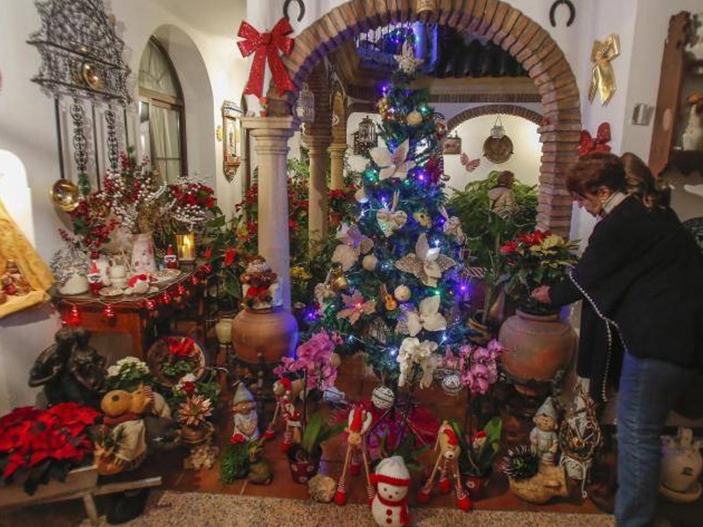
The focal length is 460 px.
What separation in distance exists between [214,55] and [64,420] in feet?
15.7

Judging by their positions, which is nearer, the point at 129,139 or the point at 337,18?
the point at 337,18

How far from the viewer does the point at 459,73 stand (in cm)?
746

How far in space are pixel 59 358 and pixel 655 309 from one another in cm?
291

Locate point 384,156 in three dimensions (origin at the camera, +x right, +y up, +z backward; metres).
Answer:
(0.19, 0.62, -2.68)

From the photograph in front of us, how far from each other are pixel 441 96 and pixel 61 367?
24.6 feet

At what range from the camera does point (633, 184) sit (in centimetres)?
193

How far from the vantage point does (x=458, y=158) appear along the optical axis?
9.85 m

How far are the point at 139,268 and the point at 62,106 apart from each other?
124cm

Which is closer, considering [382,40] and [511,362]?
[511,362]

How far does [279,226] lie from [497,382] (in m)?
2.06

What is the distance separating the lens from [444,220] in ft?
9.25

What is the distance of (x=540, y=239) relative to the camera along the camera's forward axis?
119 inches

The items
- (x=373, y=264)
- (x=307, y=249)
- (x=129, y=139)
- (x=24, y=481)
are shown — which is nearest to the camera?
(x=24, y=481)

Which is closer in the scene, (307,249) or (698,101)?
(698,101)

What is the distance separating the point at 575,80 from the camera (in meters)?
3.18

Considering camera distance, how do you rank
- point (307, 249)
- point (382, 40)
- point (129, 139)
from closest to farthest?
point (129, 139) → point (307, 249) → point (382, 40)

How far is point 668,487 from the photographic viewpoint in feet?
8.05

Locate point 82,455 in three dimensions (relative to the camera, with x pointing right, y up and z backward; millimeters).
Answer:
(-1273, -909, -2245)

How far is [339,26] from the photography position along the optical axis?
3275 millimetres

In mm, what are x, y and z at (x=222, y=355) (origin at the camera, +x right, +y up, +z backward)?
(-1167, -839, -4275)

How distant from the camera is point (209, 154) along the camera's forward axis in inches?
232

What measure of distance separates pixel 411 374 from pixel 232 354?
1902 millimetres
